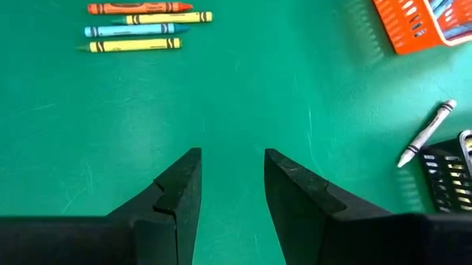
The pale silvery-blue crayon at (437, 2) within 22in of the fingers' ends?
yes
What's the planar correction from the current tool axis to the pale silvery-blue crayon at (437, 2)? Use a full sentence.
The alignment correction needed for the pale silvery-blue crayon at (437, 2) in the gripper's own frame is 224mm right and 75mm up.
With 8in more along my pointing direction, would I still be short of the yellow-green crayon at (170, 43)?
no
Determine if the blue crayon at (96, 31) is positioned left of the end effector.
yes
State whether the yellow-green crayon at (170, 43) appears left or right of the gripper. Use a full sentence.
In the photo, the yellow-green crayon at (170, 43) is found to the left of the gripper.
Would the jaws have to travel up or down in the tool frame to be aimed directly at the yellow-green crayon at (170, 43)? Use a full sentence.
For pointing at the yellow-green crayon at (170, 43), the required vertical shift in the tool frame is up.
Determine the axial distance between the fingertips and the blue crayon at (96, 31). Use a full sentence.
Depth-wise, along the approach, the blue crayon at (96, 31) lies in front of the fingers by 142mm.
